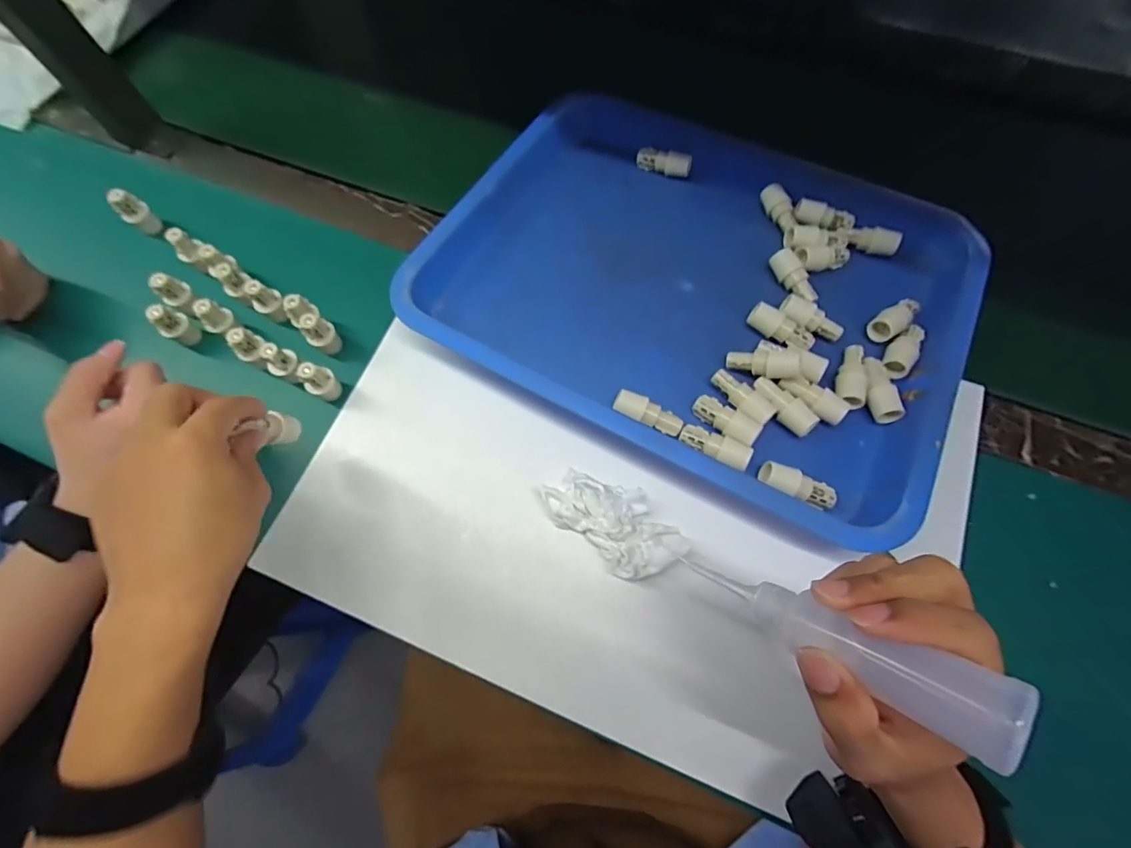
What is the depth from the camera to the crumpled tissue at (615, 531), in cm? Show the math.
Edges: (564, 477), (668, 567)
Actual size across the view ≈ 10.5 cm
Size in the image = √((668 − 564)² + (567 − 477)²) = 138 px
Focal length ≈ 480 px
Distance = focal length × actual size ÷ size in the image = 480 × 10.5 ÷ 138 = 36.5 cm
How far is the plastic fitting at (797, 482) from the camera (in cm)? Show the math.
Edges: (760, 466), (836, 504)
Actual size across the view ≈ 6.2 cm
Size in the image = √((836 − 760)² + (504 − 466)²) = 85 px
Distance = focal length × actual size ÷ size in the image = 480 × 6.2 ÷ 85 = 35.0 cm
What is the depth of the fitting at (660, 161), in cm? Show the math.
Edges: (635, 158), (691, 167)
Actual size across the view ≈ 5.9 cm
Size in the image = √((691 − 635)² + (167 − 158)²) = 57 px
Distance = focal length × actual size ÷ size in the image = 480 × 5.9 ÷ 57 = 49.7 cm
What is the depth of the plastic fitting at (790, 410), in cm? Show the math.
Edges: (756, 379), (810, 431)
Actual size across the view ≈ 6.0 cm
Size in the image = √((810 − 756)² + (431 − 379)²) = 75 px
Distance = focal length × actual size ÷ size in the image = 480 × 6.0 ÷ 75 = 38.4 cm
